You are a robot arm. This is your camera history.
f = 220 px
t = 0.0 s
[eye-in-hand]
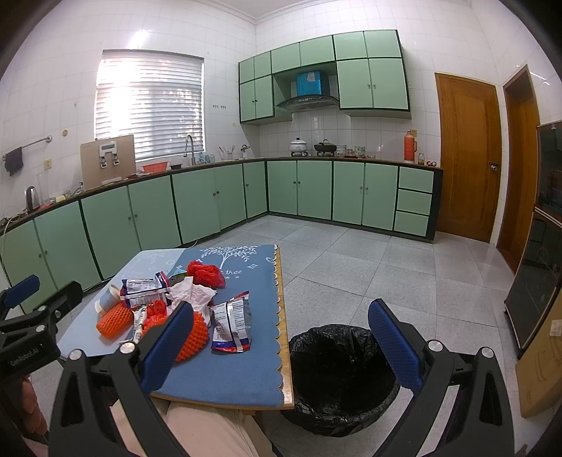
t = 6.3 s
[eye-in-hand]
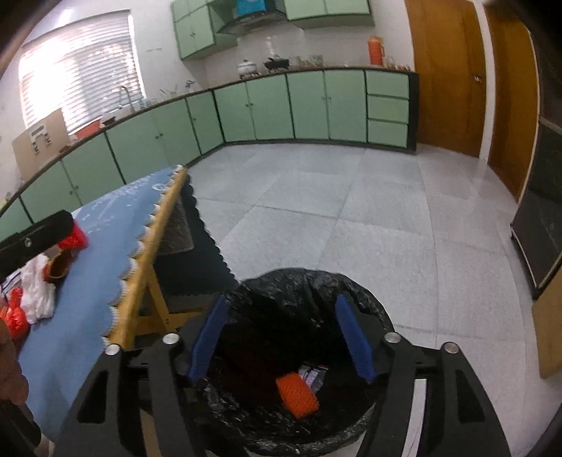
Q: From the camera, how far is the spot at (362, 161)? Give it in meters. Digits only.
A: 1.56
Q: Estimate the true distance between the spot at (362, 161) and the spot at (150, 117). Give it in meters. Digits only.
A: 1.89
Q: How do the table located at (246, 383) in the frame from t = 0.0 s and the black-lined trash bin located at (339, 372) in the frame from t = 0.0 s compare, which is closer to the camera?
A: table
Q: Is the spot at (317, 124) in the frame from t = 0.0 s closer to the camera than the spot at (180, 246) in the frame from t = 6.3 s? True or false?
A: False.
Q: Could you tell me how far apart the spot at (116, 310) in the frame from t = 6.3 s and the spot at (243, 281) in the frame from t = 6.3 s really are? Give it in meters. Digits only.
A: 0.27
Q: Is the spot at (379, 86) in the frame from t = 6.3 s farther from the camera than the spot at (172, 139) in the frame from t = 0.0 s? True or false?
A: False.
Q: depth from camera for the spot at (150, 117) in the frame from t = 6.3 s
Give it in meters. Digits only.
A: 1.45
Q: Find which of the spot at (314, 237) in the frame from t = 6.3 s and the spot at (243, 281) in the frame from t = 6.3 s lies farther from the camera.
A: spot at (314, 237) in the frame from t = 6.3 s
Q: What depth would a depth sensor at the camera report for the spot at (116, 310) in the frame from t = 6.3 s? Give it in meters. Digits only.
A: 0.16
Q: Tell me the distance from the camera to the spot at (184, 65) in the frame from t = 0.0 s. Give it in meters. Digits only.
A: 1.86
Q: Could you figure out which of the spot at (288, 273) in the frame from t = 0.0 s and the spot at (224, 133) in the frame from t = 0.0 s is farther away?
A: spot at (224, 133) in the frame from t = 0.0 s
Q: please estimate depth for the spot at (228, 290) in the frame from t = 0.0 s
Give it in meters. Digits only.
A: 0.52
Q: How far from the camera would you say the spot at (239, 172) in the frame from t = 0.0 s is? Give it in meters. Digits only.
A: 2.41
